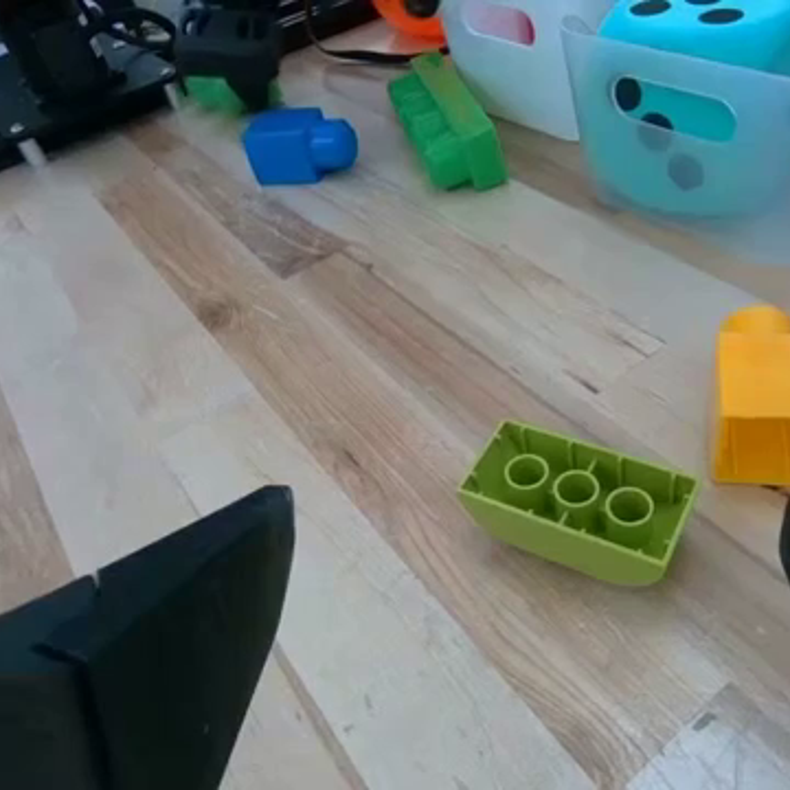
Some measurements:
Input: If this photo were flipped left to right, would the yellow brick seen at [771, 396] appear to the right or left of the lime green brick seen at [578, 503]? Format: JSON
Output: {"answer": "left"}
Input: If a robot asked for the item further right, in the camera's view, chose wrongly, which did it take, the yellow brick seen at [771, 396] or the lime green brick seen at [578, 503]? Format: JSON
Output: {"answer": "the lime green brick"}
